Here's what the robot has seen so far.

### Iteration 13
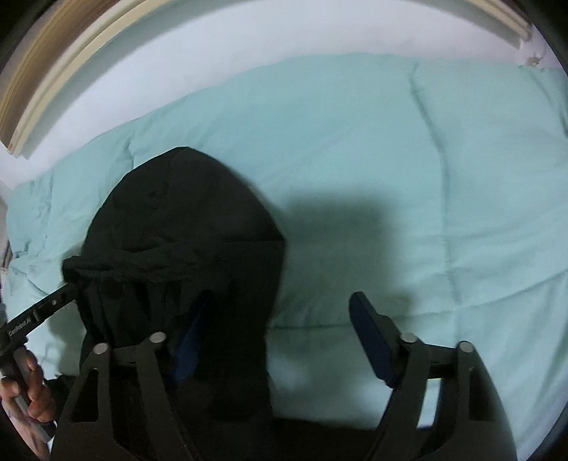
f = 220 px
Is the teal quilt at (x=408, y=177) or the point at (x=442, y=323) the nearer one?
point at (x=442, y=323)

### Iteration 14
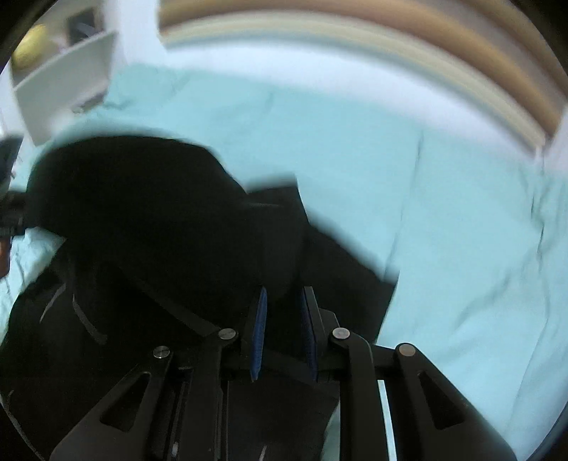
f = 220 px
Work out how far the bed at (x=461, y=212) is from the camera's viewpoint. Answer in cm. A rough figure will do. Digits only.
35
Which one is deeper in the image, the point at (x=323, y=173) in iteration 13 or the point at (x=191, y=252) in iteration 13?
point at (x=323, y=173) in iteration 13
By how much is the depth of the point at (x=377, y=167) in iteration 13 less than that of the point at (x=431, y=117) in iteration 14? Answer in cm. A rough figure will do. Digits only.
28
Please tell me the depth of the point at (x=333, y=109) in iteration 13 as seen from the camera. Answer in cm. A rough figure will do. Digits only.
22
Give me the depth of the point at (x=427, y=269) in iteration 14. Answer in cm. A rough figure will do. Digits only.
31
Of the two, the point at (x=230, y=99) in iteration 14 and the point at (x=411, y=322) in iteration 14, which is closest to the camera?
point at (x=411, y=322) in iteration 14
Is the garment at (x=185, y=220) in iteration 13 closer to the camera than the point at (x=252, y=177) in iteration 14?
Yes
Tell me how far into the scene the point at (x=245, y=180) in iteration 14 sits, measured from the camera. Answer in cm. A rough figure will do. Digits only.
42
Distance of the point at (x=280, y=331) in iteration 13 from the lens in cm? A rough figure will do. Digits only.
18
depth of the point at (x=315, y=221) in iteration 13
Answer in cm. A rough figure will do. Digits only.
20
